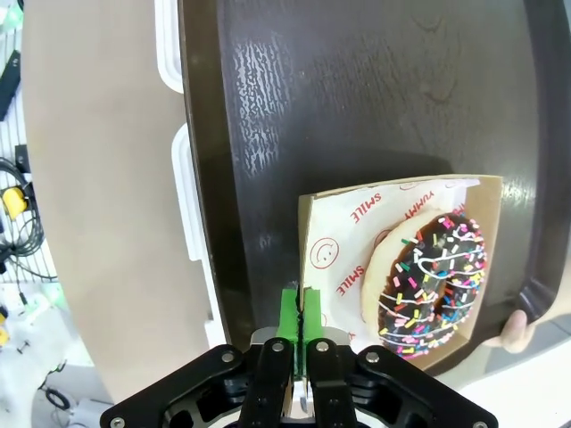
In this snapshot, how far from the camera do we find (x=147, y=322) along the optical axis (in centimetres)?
47.6

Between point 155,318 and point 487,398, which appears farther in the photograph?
point 487,398

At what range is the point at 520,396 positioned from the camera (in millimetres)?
653

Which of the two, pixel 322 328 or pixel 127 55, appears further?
pixel 127 55

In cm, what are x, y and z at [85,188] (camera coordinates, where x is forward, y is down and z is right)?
(40.5, -4.8, -29.0)

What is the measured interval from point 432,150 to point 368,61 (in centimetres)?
7.1

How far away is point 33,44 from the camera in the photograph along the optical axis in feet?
1.075

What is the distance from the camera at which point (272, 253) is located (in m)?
0.197

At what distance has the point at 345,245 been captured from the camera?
6.30 inches

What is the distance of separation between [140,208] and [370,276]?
35.8 centimetres

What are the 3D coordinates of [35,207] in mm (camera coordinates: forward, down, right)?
(529, -30, -521)

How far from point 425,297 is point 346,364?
8.4 centimetres

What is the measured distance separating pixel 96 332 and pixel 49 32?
1.639 ft

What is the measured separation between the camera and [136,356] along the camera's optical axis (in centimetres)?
49.7

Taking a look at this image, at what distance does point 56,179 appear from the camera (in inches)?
15.59

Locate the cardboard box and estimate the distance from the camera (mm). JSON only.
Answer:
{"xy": [343, 245], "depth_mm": 160}

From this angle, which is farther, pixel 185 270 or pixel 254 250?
pixel 185 270

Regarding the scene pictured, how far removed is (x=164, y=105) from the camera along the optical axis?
1.246 ft

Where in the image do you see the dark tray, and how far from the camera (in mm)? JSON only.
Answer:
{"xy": [357, 89], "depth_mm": 182}
